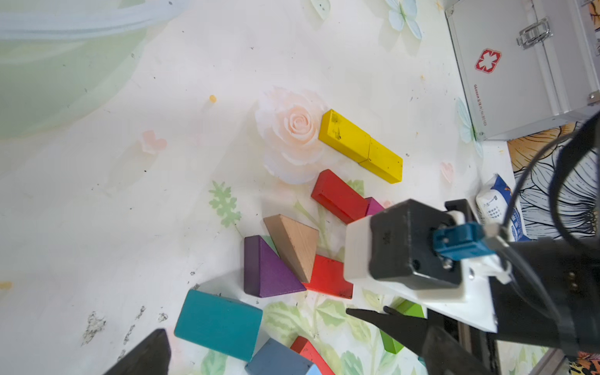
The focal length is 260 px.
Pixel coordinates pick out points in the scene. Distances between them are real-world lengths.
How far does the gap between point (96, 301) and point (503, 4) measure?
65.7 cm

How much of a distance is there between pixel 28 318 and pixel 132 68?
0.16 meters

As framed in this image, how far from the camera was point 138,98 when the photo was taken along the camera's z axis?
19.1 centimetres

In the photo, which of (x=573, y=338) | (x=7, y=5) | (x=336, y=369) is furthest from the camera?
(x=336, y=369)

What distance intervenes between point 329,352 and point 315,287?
0.215 feet

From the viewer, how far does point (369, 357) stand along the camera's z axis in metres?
0.26

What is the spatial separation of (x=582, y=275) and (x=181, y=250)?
0.24 metres

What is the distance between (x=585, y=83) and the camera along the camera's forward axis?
0.38 metres

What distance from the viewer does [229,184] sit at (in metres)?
0.22

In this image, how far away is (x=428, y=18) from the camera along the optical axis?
48.3 cm

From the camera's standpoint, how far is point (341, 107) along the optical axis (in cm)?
31.0

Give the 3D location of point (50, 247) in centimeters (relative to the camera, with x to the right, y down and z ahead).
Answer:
(-14.4, 3.3, 14.9)

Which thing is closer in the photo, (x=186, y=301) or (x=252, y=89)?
(x=186, y=301)

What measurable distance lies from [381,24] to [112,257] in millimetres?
424

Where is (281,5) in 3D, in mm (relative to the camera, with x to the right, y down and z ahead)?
(-20, -184, 289)

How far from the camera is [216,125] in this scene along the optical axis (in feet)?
0.72

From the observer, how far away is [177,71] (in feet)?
0.69

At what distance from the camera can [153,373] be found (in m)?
0.08

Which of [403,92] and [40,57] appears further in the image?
[403,92]

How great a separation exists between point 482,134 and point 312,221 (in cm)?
42.5

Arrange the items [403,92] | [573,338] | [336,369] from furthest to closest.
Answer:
[403,92], [336,369], [573,338]

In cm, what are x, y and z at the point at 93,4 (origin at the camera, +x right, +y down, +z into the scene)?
(-14.6, -12.1, 18.8)

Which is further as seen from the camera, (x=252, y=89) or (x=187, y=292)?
(x=252, y=89)
